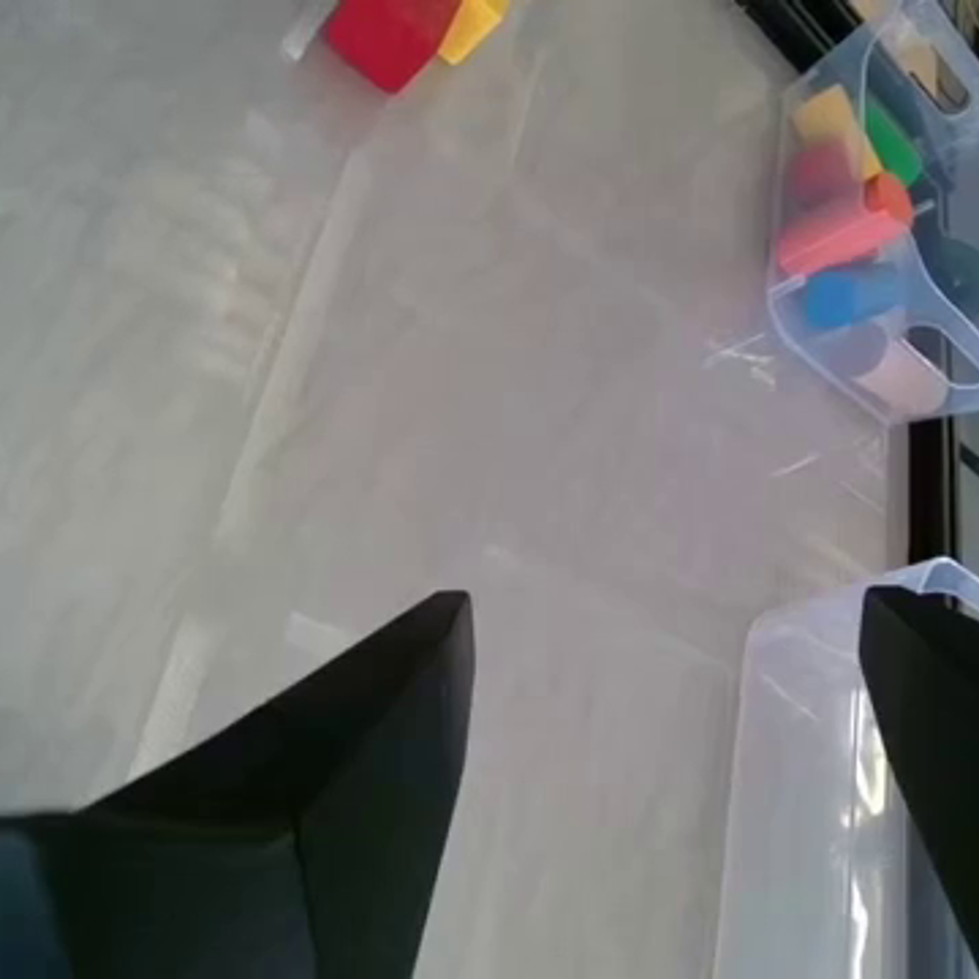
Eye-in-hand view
Operator: If the hand keeps moving straight where it points, how far until the fingertips are level with the yellow block at <822, 118>?
A. 0.397 m
B. 0.734 m
C. 1.357 m
Robot: A
Operator: On which side, left or right, of the fingers is the yellow block at <822, 118>?
A. right
B. left
Robot: A
